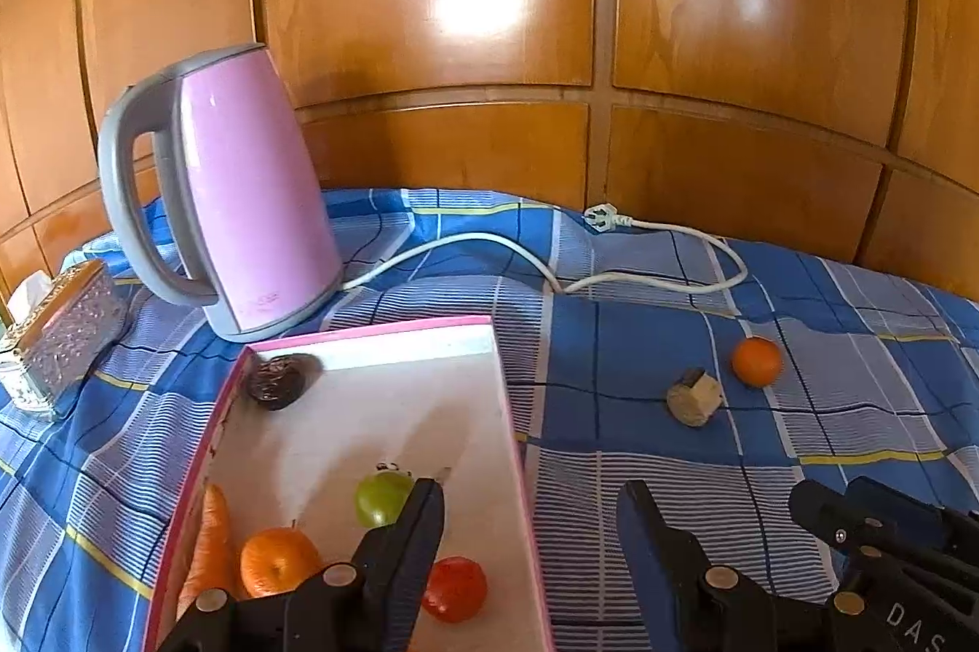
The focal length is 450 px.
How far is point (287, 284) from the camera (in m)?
0.32
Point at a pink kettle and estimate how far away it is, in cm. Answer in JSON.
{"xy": [230, 185], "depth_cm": 25.4}
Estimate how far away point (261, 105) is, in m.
0.25
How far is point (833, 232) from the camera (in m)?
0.47
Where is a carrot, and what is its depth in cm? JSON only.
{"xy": [209, 541], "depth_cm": 17.5}
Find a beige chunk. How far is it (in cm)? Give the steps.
Position in the image: (693, 397)
Endpoints: (674, 419), (715, 377)
Span in pixels = √((715 - 674)² + (419 - 377)²) = 59 px
Physical span ≈ 3.8 cm
Distance = focal length × physical span / span in pixels = 450 × 3.8 / 59 = 29.0 cm
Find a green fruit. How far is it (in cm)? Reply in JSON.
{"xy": [380, 496], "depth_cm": 19.6}
